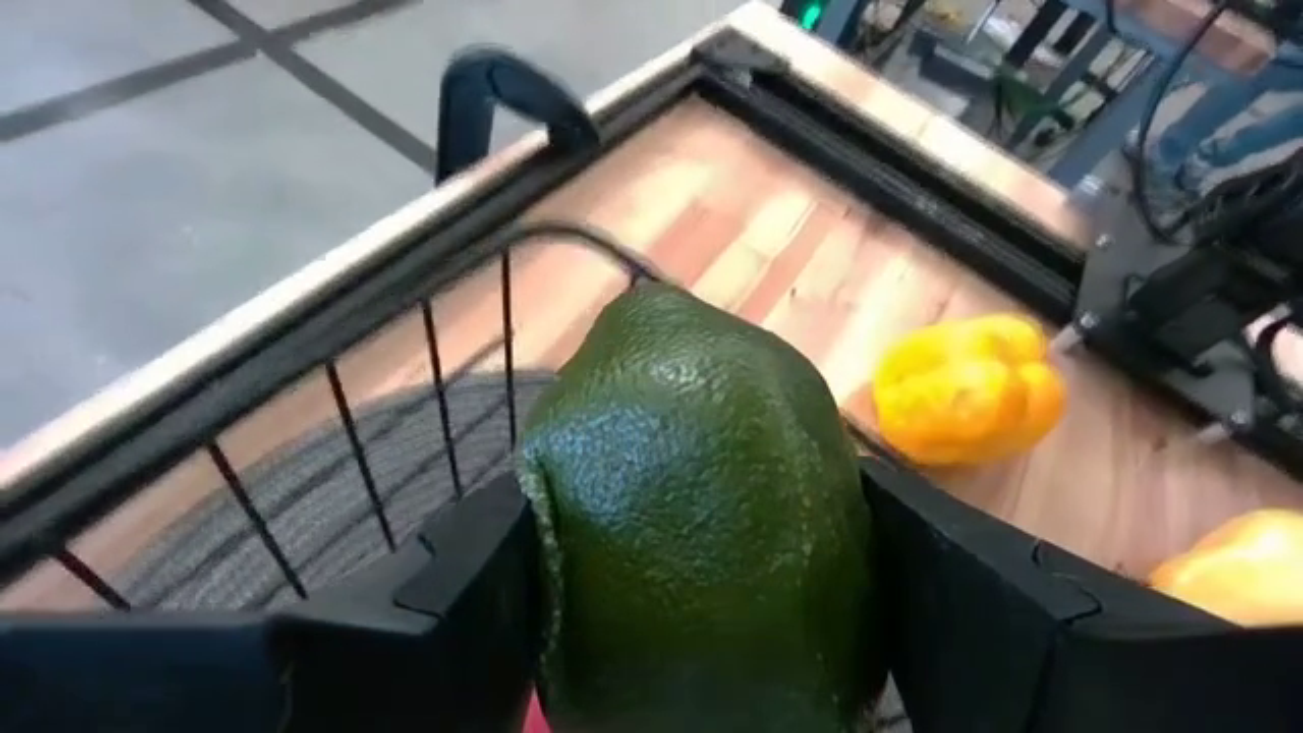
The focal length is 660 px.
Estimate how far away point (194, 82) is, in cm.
167.4
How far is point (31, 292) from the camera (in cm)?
124.7
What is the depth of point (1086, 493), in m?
0.370
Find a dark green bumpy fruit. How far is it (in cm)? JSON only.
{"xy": [689, 477], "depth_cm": 8.1}
